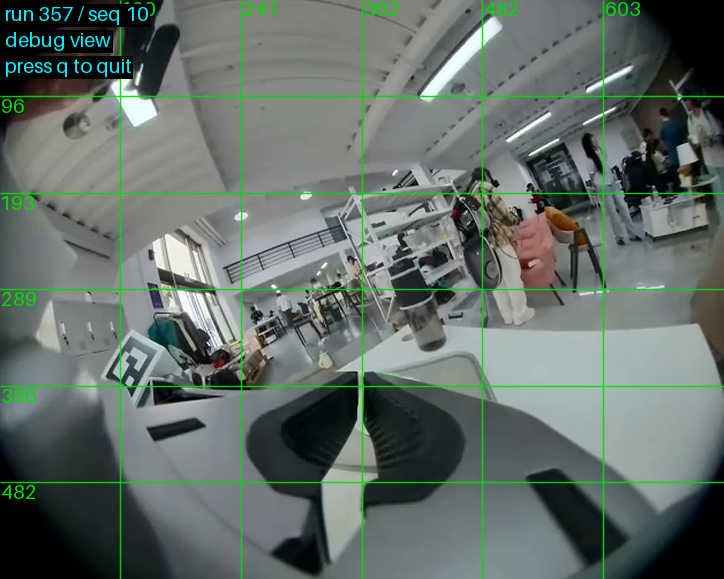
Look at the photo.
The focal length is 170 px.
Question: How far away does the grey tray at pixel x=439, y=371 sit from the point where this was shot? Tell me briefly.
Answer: Maybe 0.34 metres.

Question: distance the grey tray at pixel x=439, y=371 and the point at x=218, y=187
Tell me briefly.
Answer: I'd say 2.64 metres.

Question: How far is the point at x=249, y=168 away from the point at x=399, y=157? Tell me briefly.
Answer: approx 2.55 metres

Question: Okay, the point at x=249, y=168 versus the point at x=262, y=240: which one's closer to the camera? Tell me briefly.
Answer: The point at x=249, y=168, by the look of it.

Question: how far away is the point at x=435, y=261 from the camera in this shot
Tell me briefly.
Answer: Somewhere near 3.14 metres.

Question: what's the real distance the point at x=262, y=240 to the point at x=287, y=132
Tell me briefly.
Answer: approx 4.37 metres

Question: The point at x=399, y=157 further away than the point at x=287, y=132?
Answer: Yep

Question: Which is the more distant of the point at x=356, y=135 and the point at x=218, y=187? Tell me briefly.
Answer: My answer is the point at x=356, y=135.

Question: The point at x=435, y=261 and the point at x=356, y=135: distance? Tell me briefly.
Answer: They're about 2.48 metres apart.

